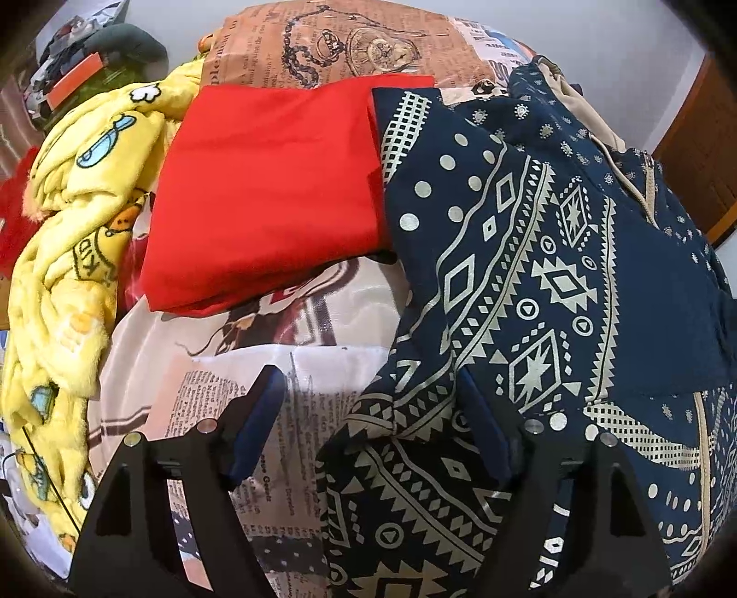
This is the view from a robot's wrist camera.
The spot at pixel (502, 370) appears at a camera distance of 4 in.
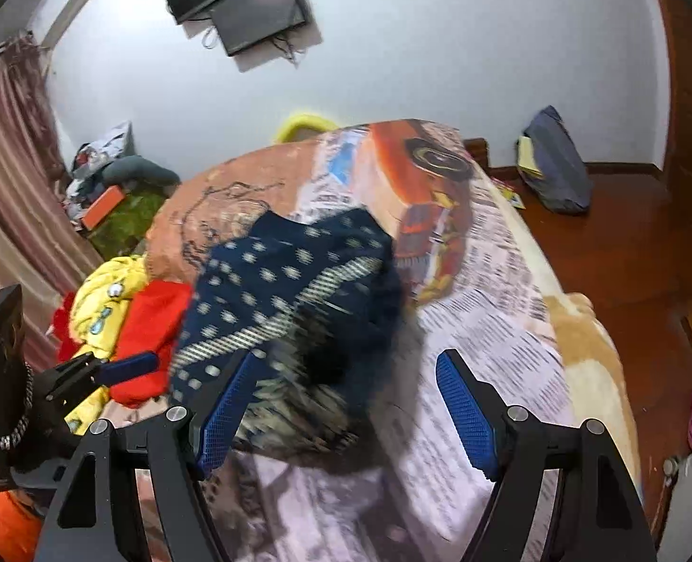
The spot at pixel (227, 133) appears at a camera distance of 50 in.
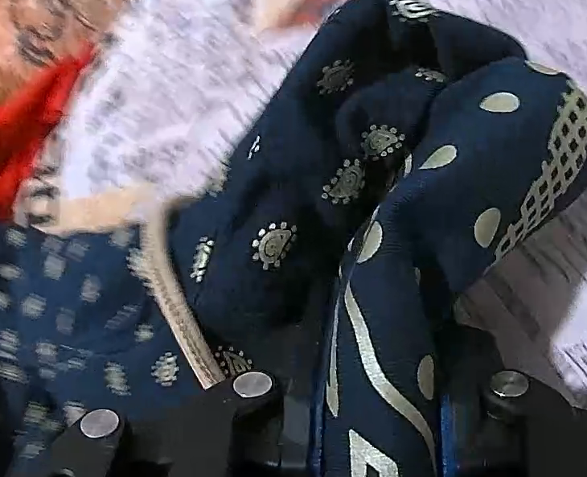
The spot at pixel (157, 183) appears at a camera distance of 9 in.
